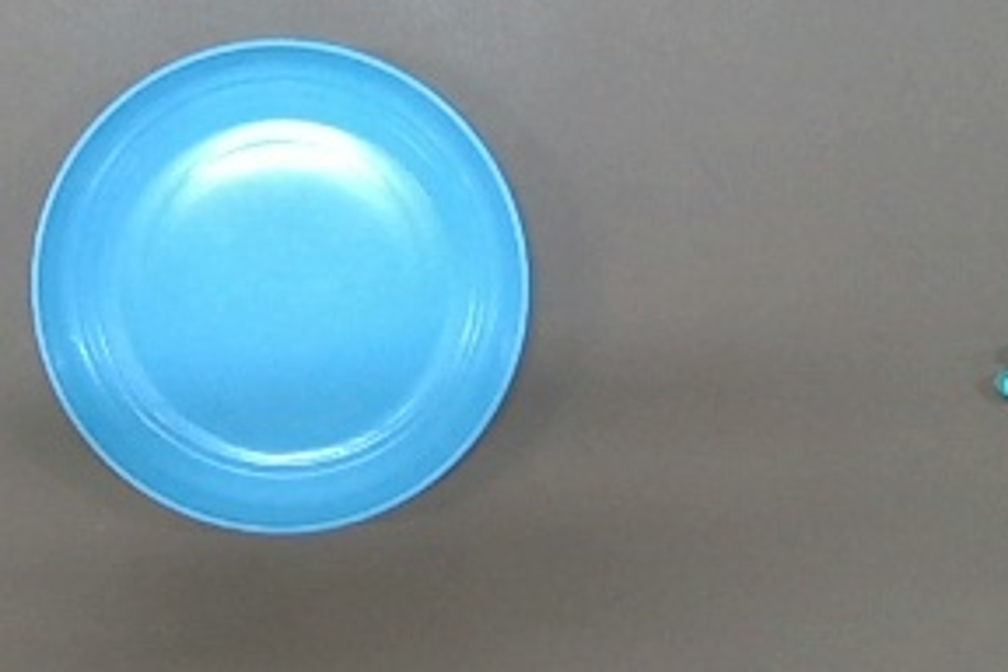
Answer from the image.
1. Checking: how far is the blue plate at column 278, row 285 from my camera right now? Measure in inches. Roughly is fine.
22 inches
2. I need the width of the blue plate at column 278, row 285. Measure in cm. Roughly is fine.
20 centimeters
